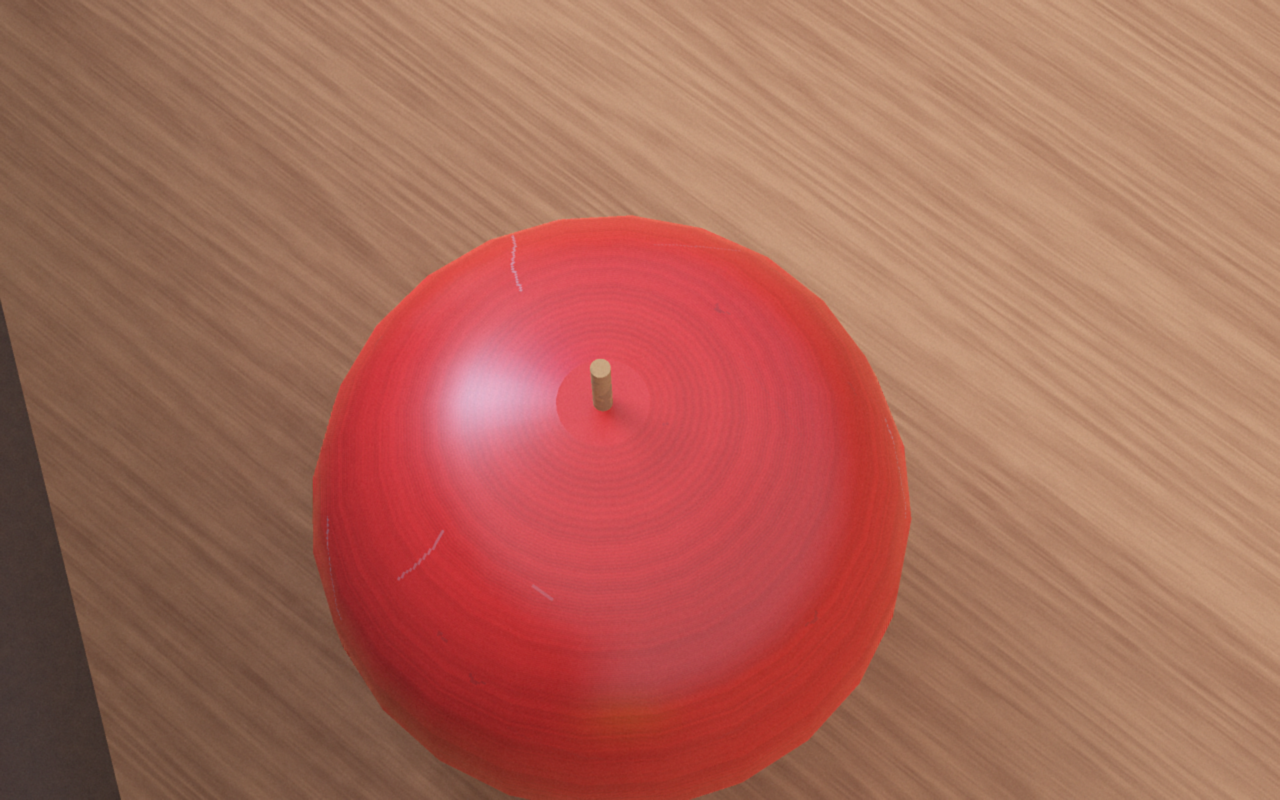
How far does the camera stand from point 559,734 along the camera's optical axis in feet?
1.100

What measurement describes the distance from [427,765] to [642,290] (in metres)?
0.090

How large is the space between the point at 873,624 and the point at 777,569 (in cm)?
2.4

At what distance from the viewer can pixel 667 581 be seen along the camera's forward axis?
327 mm

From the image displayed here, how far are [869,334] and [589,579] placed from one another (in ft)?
0.344

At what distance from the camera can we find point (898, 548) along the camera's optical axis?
0.352 m

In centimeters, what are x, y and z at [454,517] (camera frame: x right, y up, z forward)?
(-2.3, -1.5, 33.0)

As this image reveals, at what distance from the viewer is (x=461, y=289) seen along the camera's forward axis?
346mm

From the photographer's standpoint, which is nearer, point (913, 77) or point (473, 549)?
point (473, 549)

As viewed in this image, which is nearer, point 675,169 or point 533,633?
point 533,633

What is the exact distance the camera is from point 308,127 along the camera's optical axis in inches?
17.07

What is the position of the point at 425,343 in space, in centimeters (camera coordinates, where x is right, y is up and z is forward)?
(-2.8, 0.7, 34.2)

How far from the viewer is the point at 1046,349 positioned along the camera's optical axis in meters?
0.415

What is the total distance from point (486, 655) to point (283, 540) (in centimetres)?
8.2

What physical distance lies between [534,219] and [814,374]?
97 mm

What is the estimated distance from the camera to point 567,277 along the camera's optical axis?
1.121ft

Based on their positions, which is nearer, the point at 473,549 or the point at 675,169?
the point at 473,549

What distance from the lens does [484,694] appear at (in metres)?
0.335

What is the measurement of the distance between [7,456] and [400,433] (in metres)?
0.070

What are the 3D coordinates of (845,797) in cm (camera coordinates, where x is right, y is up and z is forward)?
(3.0, -5.8, 38.7)

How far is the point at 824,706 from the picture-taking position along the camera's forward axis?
35.0 centimetres
